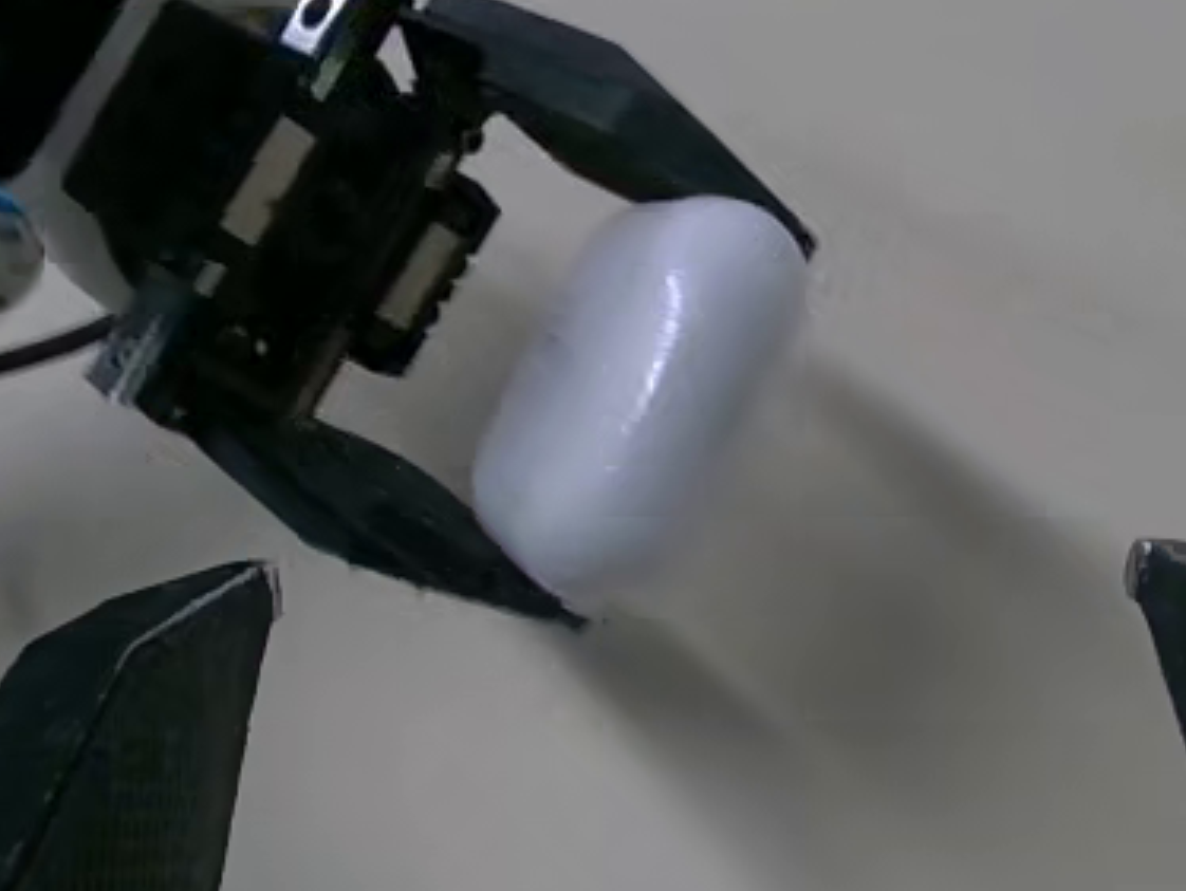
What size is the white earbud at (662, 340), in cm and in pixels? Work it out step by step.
True span ~ 5.2 cm
Edge pixels: (530, 573), (740, 204)
Span in the image = sqrt((740 - 530)**2 + (573 - 204)**2) = 425 px
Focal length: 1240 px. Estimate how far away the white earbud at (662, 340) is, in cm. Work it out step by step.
Depth = focal length * true span / span in the image = 1240 * 5.2 / 425 = 15.2 cm
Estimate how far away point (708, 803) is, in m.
0.221
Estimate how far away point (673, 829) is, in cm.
22.2
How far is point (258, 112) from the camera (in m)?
0.182
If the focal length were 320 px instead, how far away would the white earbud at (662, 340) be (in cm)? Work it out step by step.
Depth = focal length * true span / span in the image = 320 * 5.2 / 425 = 3.9 cm
